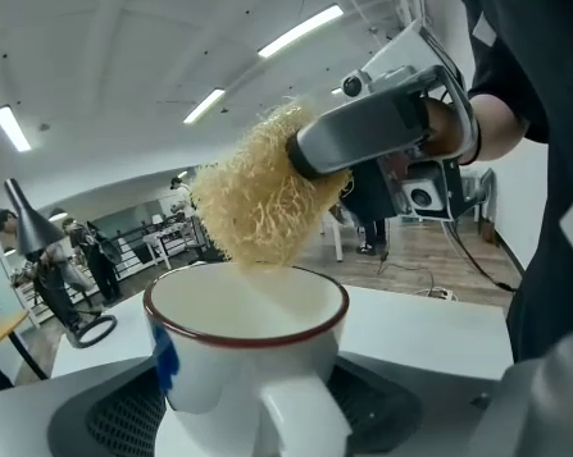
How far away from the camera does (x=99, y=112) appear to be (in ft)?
8.110

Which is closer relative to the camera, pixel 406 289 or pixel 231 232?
pixel 231 232

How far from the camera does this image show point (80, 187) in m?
2.525

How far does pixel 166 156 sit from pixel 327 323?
5179 millimetres

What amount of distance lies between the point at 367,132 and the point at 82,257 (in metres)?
3.587

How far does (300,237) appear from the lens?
85 millimetres

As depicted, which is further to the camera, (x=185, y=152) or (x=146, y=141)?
(x=185, y=152)

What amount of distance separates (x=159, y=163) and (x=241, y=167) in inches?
198.99

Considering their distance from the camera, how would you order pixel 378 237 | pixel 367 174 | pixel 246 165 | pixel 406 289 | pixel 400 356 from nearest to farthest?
pixel 246 165, pixel 367 174, pixel 400 356, pixel 406 289, pixel 378 237

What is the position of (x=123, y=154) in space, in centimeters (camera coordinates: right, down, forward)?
(-335.4, -177.3, 318.8)

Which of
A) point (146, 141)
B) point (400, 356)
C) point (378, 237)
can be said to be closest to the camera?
point (400, 356)

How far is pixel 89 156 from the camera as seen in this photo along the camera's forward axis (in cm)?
260.4

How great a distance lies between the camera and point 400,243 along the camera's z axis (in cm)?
262.0

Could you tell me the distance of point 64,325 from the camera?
11.40 inches

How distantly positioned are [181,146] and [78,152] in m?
2.360

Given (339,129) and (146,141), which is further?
(146,141)

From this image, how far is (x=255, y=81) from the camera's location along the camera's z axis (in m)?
4.068

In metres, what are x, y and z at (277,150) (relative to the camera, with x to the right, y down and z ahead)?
(-0.003, -0.033, 0.081)

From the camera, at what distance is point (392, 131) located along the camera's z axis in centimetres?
8.8

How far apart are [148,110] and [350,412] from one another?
5.268 metres

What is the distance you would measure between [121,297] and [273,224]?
3.693 meters

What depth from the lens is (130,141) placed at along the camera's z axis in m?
3.247

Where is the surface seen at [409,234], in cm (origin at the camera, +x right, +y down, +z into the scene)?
(188.8, 5.0, 286.5)
